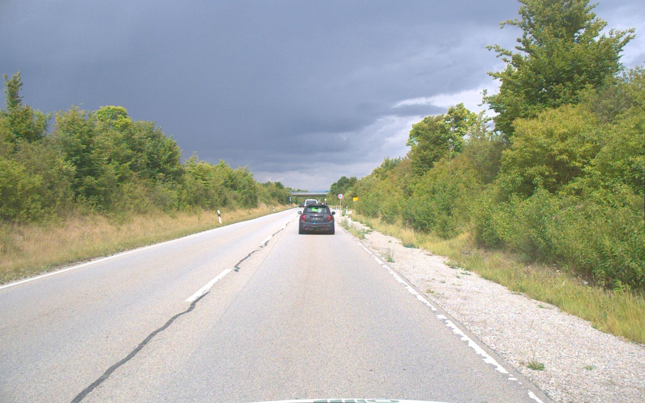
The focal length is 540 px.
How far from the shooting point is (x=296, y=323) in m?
6.97

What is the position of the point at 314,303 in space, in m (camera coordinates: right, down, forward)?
(-0.20, 1.55, 8.36)

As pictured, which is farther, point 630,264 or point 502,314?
point 630,264

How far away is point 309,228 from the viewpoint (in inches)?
983

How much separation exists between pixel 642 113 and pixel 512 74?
10.5 m

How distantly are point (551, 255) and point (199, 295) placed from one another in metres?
8.24

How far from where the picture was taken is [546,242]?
499 inches

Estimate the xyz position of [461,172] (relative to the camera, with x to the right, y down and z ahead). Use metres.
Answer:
(5.88, -1.08, 23.80)

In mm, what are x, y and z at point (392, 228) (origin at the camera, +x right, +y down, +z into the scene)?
(4168, 1820, 34728)

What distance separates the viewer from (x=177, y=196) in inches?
1645

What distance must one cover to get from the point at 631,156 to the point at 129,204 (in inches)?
1053

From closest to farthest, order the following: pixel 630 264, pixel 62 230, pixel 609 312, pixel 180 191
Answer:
pixel 609 312 < pixel 630 264 < pixel 62 230 < pixel 180 191

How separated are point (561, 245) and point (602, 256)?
1463 mm

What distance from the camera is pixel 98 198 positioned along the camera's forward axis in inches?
1048

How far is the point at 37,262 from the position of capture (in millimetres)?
13664

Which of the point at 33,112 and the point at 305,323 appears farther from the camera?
the point at 33,112

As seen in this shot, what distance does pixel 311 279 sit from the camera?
1099 cm

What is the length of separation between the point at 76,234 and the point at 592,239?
61.7ft

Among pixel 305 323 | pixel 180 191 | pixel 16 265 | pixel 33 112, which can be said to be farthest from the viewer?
pixel 180 191

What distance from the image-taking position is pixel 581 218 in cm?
1241

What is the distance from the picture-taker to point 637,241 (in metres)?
9.29

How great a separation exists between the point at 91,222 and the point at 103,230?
2.17ft

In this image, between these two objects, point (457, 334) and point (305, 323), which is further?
point (305, 323)
